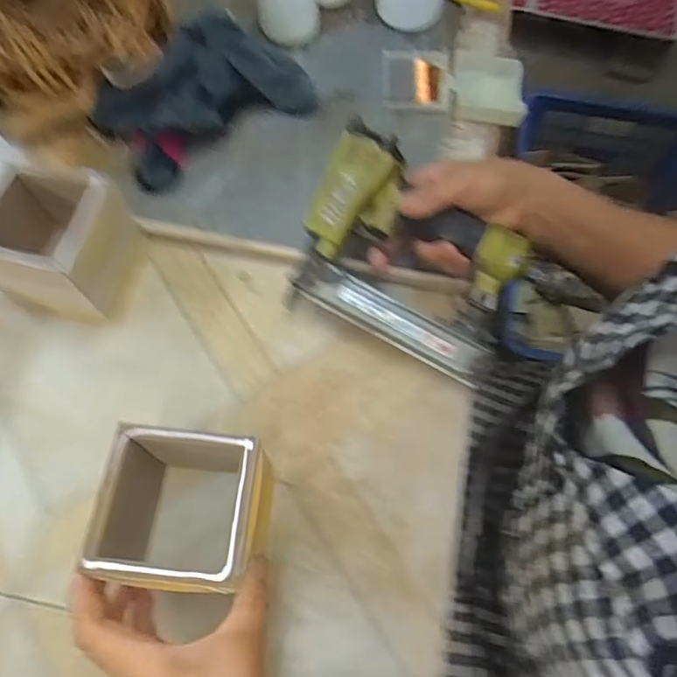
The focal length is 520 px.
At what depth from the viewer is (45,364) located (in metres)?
0.42

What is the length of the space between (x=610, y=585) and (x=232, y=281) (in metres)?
0.35

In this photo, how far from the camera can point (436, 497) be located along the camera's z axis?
1.296 feet

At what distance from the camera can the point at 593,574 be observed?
24.0 centimetres

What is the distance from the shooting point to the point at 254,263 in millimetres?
459

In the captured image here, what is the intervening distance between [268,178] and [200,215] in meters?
0.07

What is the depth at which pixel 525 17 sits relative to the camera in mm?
1328

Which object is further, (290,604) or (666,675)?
(290,604)

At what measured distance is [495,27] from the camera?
595 millimetres

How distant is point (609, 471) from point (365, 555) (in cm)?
20.1

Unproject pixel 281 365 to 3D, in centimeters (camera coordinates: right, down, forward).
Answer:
(-4.8, 2.2, 43.1)

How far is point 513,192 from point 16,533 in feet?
1.48

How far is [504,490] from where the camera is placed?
471mm

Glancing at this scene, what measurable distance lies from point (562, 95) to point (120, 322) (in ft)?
3.25

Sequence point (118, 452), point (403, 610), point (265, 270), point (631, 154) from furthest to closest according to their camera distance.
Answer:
point (631, 154)
point (265, 270)
point (403, 610)
point (118, 452)

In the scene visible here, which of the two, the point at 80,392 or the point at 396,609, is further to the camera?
the point at 80,392

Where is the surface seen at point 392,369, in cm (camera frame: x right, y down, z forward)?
(4.5, 2.6, 43.1)

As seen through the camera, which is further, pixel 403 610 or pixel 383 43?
pixel 383 43

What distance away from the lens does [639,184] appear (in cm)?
117.7

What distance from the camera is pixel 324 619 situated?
0.36 m

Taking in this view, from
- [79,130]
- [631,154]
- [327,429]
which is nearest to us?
[327,429]

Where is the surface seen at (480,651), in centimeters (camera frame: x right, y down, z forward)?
(11.4, 25.0, 41.4)

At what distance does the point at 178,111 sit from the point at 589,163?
0.98m
